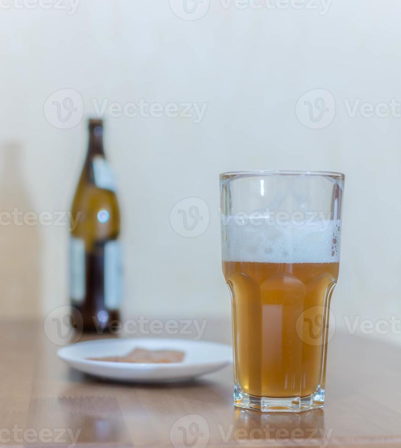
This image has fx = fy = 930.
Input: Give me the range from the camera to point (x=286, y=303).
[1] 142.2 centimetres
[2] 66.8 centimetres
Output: [2] 66.8 centimetres
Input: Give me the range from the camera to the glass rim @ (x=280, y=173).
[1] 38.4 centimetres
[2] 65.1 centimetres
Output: [2] 65.1 centimetres
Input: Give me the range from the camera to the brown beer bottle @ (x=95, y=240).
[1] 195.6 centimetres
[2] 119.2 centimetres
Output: [2] 119.2 centimetres
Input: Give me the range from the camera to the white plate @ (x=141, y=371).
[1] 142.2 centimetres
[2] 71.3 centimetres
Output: [2] 71.3 centimetres
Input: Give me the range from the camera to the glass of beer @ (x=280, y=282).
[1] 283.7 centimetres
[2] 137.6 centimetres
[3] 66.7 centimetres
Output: [3] 66.7 centimetres
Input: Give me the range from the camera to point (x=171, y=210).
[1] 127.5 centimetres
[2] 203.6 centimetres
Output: [1] 127.5 centimetres
